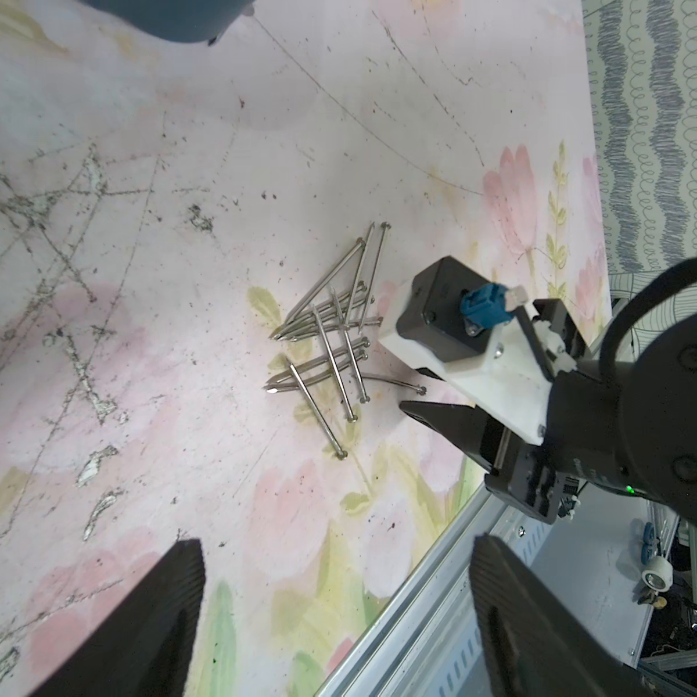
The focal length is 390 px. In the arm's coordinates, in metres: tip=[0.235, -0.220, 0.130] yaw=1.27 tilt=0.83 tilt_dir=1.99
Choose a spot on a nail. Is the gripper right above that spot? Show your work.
Nail: pixel (342, 453)
Going straight down, the gripper lands at: (182, 462)
Offset right in the picture ≈ 0.098 m
Offset up in the picture ≈ -0.011 m, after correcting for the viewing angle (in raw pixels, the point is above the landing spot)
Picture right, in the arm's axes = (cos(yaw), sin(yaw)) = (cos(1.27), sin(1.27)) = (0.296, 0.955)
Picture up, in the arm's axes = (-sin(yaw), cos(yaw)) = (-0.955, 0.296)
Move = offset right × picture right + offset up × picture up = 0.098 × (0.296, 0.955) + (-0.011) × (-0.955, 0.296) = (0.040, 0.090) m
Goal = tip + move = (0.235, -0.220) + (0.040, 0.090) = (0.275, -0.130) m
Length of the move = √(0.040² + 0.090²) = 0.098 m
Lined up (within 0.02 m)? 0.098 ≥ 0.02, so no
